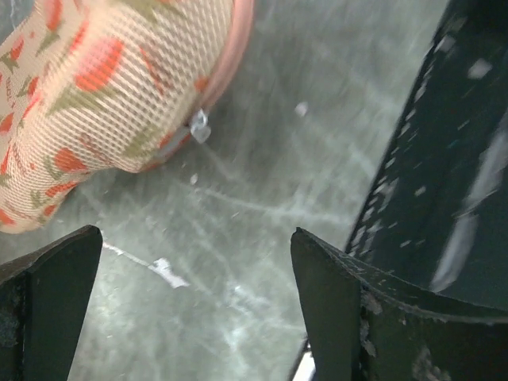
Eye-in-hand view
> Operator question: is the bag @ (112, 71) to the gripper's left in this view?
Yes
